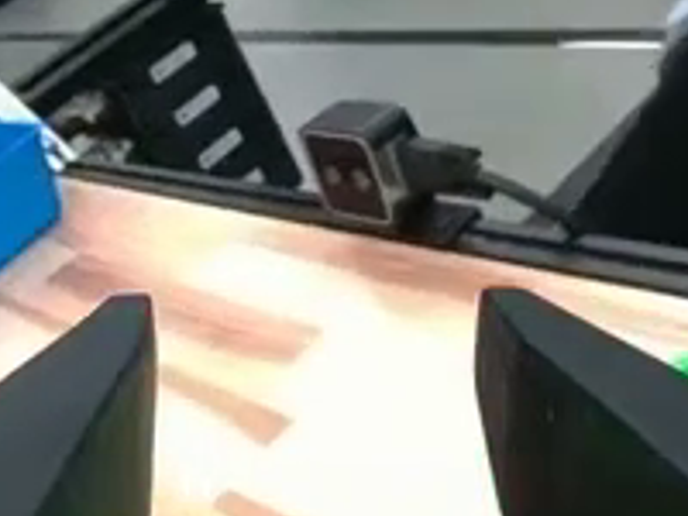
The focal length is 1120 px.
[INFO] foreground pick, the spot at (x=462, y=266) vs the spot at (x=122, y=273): The spot at (x=462, y=266).
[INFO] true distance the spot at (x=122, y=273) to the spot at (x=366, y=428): 21.6 cm.
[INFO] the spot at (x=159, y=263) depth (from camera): 56.1 cm.
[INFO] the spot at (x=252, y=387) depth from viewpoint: 44.2 cm.
